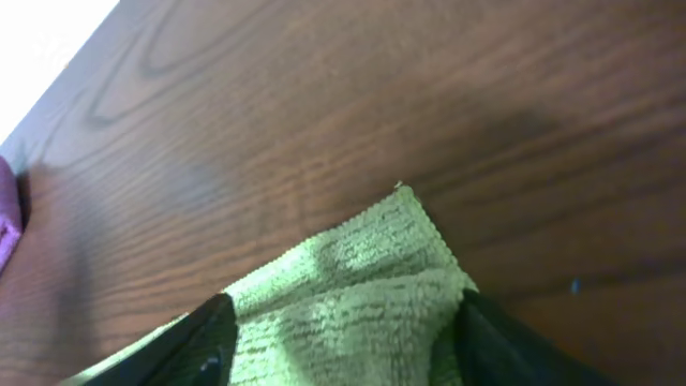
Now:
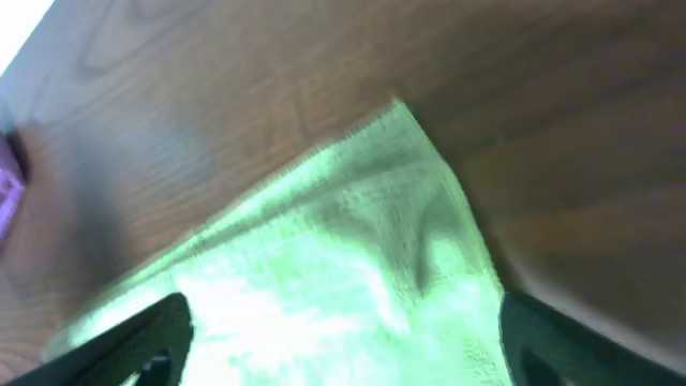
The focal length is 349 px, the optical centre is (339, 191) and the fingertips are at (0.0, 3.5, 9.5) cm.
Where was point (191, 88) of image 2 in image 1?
[188, 151]
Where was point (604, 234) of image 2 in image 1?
out of view
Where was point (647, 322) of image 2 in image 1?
out of view
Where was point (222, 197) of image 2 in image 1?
[200, 287]
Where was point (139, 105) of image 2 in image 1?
[136, 163]
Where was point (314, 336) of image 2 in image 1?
out of view
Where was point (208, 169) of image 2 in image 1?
[193, 249]
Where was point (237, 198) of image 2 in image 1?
[214, 291]
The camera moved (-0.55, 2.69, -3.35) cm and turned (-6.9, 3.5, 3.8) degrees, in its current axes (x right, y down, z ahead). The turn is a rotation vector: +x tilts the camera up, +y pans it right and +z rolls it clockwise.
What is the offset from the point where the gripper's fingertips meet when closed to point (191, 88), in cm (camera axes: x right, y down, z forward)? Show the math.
Same point in image 1: (188, 151)
Lens distortion: small
With the camera's turn undone = (188, 151) rotated by (6.9, -3.5, -3.8) degrees = (155, 117)
Parallax in x = 155 - 191 = -36 px
Pixels from centre = 155 - 339 = -184 px
Depth = (focal length * move right - pixels from centre * move ahead) / parallax = (349 * (-0.55) - (-184) * (-3.35)) / (-36) = (-191.95 - 616.4) / (-36) = -808.35 / (-36) = 22.5 cm
Right of the camera = (x - centre x) * depth / focal length = (191 - 339) * 22.5 / 349 = -9.5 cm
Down from the camera = (y - centre y) * depth / focal length = (88 - 191) * 22.5 / 349 = -6.6 cm
From the fingertips = (right, down, depth) - fingertips = (-9.5, -6.6, 22.5) - (0.0, 3.5, 9.5) = (-9.5, -10.1, 13.0) cm
Between the fingers? no
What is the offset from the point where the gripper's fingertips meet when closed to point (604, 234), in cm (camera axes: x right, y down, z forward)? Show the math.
Same point in image 1: out of view, so can't triangulate
Depth by eye: about 10.9 cm
Right of the camera = (x - centre x) * depth / focal length = (604 - 339) * 10.9 / 349 = 8.3 cm
Down from the camera = (y - centre y) * depth / focal length = (234 - 191) * 10.9 / 349 = 1.3 cm
From the fingertips = (right, down, depth) - fingertips = (8.3, 1.3, 10.9) - (0.0, 3.5, 9.5) = (8.3, -2.2, 1.4) cm
Between the fingers? no
